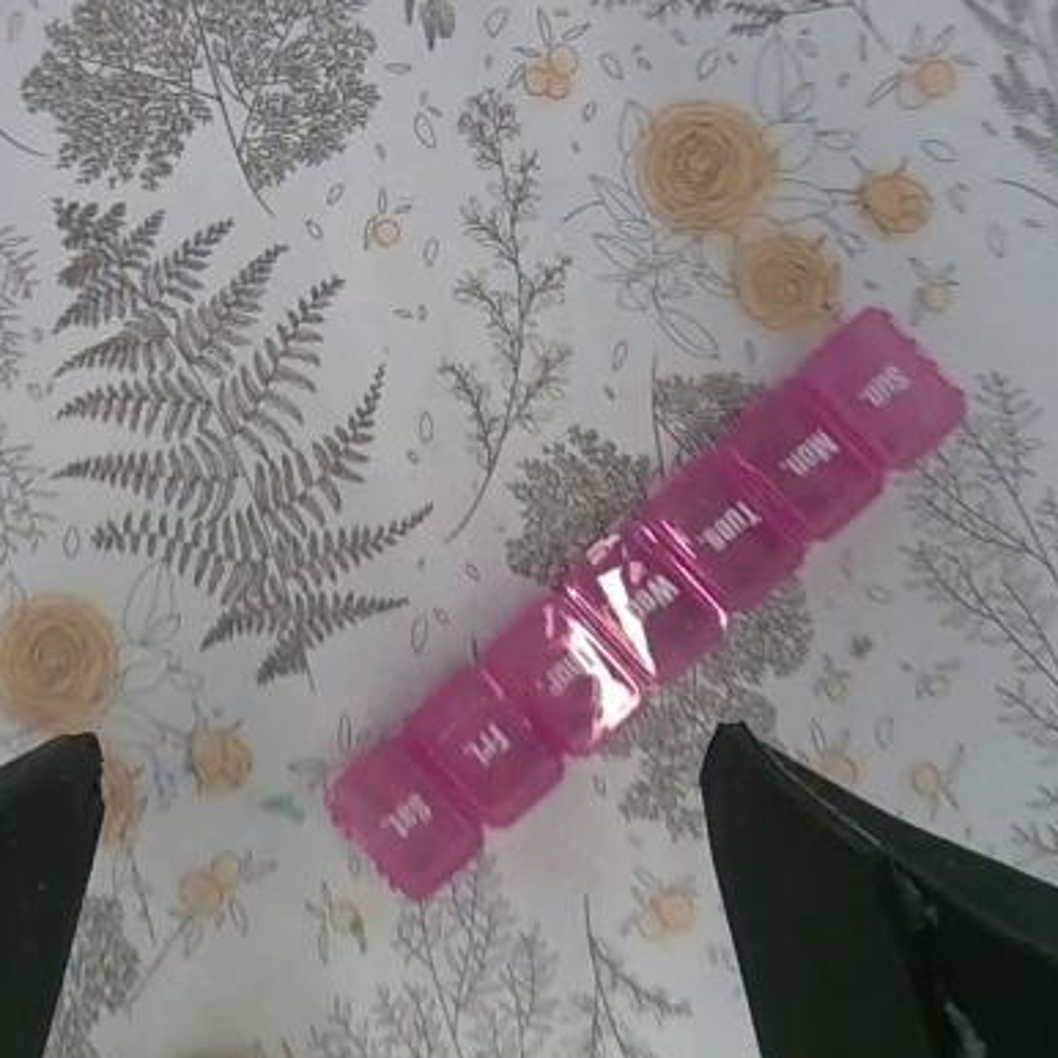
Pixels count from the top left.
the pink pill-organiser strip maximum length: 20 cm
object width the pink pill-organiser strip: 4 cm
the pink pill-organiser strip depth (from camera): 28 cm
